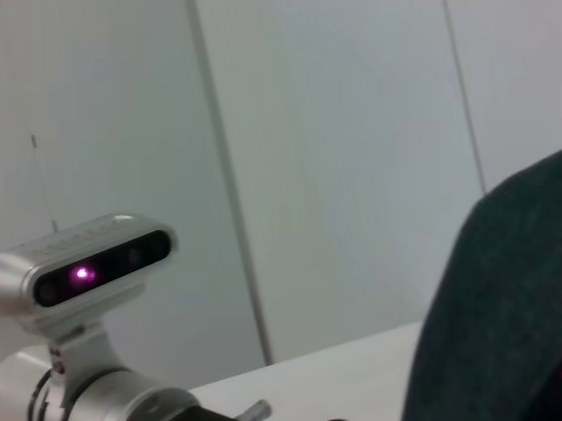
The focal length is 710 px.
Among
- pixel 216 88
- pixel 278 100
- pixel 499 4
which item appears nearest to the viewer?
pixel 499 4

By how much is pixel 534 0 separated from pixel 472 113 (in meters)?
0.130

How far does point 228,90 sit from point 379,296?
0.504 m

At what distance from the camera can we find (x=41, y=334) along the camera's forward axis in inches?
14.10

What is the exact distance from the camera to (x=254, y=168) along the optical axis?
123.3 centimetres

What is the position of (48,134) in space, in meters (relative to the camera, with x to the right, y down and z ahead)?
(-0.409, -0.134, 1.243)

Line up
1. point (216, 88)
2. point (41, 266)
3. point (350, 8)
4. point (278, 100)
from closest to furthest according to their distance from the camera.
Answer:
1. point (41, 266)
2. point (350, 8)
3. point (278, 100)
4. point (216, 88)

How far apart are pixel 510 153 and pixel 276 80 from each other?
1.607ft

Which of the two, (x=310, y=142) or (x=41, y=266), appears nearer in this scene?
(x=41, y=266)

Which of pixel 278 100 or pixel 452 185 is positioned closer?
pixel 452 185

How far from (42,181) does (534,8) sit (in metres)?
0.911

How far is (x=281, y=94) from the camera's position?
106.0cm

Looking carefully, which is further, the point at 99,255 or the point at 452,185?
the point at 452,185

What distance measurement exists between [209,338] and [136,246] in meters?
0.999

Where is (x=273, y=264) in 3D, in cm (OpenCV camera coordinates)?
(-1.2, 9.6, 125.7)

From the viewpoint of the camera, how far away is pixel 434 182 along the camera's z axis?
76.7cm

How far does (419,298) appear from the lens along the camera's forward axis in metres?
0.856

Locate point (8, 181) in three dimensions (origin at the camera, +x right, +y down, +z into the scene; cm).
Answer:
(-47.2, -5.1, 122.2)

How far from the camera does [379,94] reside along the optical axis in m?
0.818

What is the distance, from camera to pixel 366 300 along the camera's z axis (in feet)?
3.213

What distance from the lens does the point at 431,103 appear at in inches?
29.04

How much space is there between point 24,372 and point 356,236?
1.998 feet

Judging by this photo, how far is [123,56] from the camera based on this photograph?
1.284 metres
